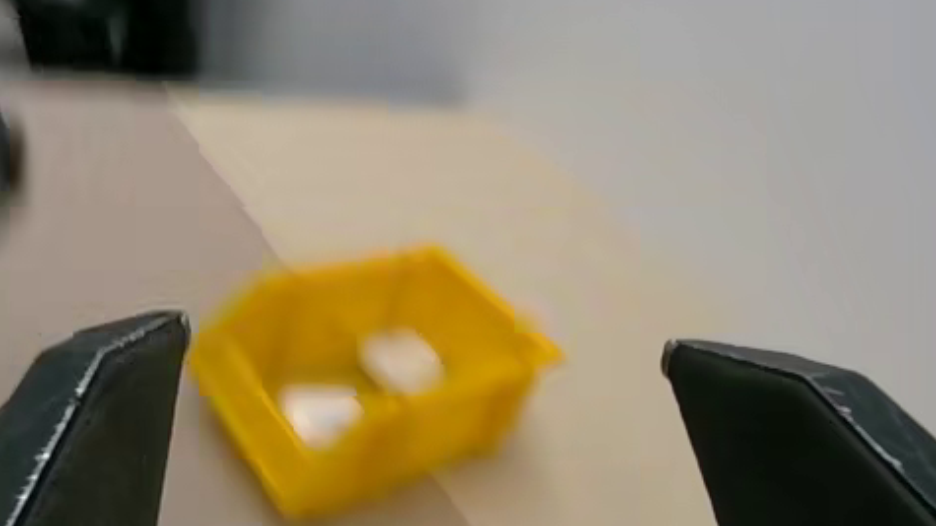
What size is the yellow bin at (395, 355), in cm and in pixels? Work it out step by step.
Real size ≈ 17.6 cm
Edge pixels: (225, 426), (509, 308)
Size in the image = √((509 - 225)² + (426 - 308)²) = 308 px
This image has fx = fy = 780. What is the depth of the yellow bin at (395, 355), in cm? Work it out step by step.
Distance = focal length × real size / size in the image = 780 × 17.6 / 308 = 44.6 cm
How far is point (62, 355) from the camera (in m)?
0.075
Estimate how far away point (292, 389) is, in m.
0.444
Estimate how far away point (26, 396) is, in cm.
6.9
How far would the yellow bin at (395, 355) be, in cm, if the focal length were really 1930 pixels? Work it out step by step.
Distance = focal length × real size / size in the image = 1930 × 17.6 / 308 = 110.3 cm
